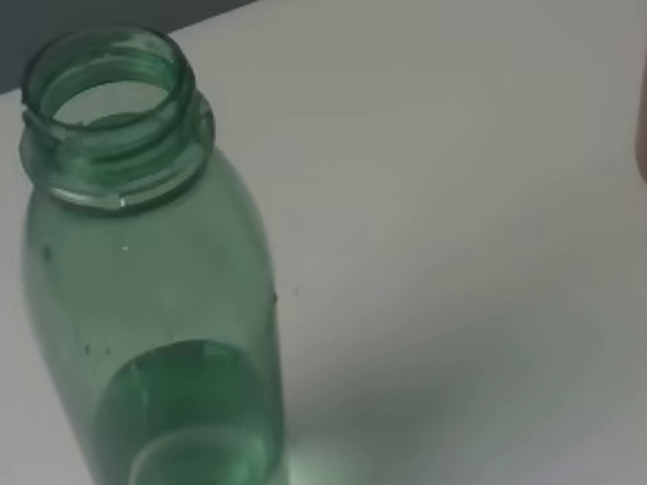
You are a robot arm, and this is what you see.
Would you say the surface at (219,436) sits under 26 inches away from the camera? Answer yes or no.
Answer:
yes
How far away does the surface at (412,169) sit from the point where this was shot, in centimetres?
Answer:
The camera is 57.7 centimetres from the surface at (412,169).
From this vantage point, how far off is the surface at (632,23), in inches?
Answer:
Roughly 24.5 inches from the viewpoint.
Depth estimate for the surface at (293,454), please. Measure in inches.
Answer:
Roughly 19.1 inches.
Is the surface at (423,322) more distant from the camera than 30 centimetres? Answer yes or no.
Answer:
yes
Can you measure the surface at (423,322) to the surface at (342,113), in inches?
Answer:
It's about 4.8 inches.
